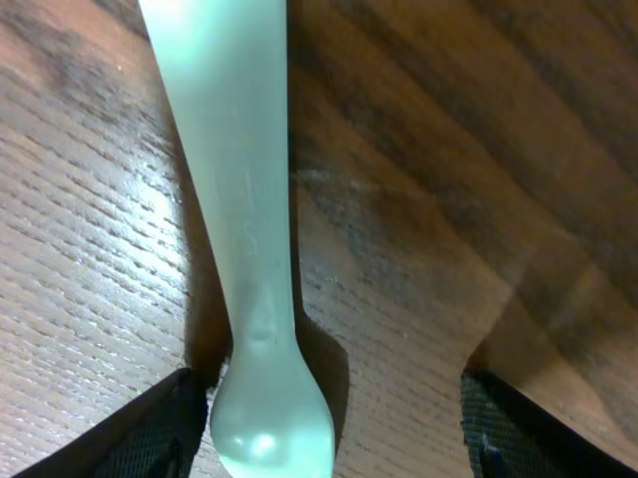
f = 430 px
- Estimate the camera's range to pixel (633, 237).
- Depth: 7.6 cm.
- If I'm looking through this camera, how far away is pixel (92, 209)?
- Close to 7.8 cm.
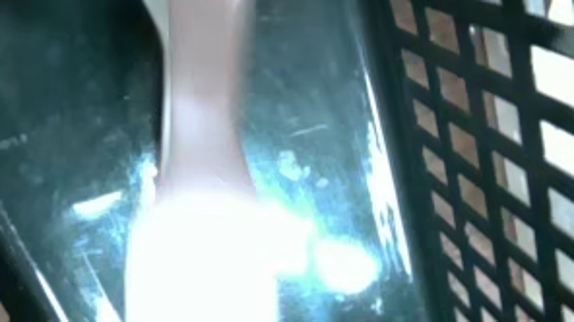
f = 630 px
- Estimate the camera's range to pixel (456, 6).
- Depth: 11.0 cm.
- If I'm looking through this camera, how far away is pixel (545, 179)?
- Close to 10.7 cm.
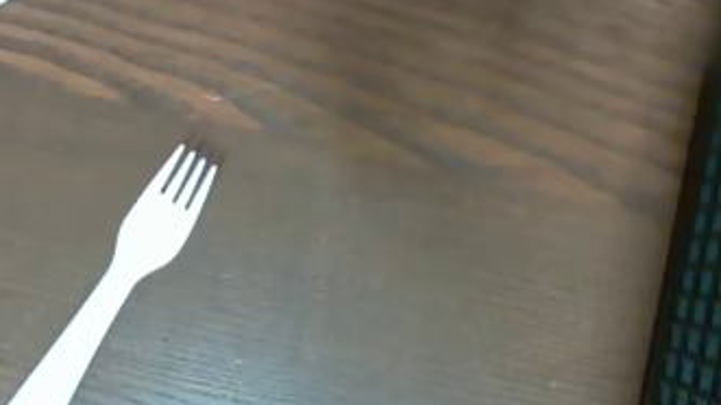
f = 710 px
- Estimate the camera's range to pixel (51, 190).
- Depth: 30.0 cm.
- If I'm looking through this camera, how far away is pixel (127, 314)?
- Close to 29.9 cm.
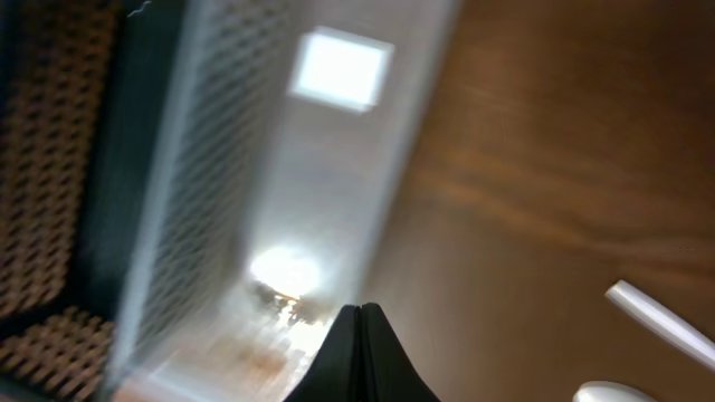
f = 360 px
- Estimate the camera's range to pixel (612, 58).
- Depth: 23.5 cm.
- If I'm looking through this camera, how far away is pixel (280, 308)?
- Close to 29.6 cm.
